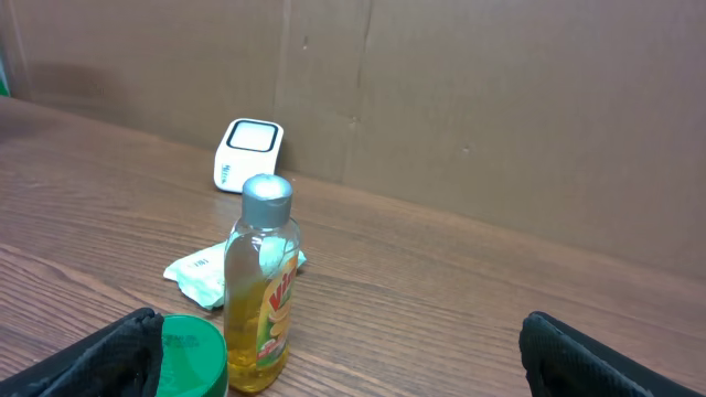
Towing the green-lidded jar @ <194, 369> and the white barcode scanner @ <250, 142> away from the lens together, is the white barcode scanner @ <250, 142> the trailing one? Answer: No
Suppose the white barcode scanner @ <250, 142> and the bottle @ <263, 242> were aligned directly in front of the lens, one behind the other. Which would hide the other, the bottle @ <263, 242> or the white barcode scanner @ <250, 142>? Answer: The bottle
Which direction of camera yaw, right or left, would bring the green-lidded jar @ <194, 369> closer to the middle of the image? Answer: Left
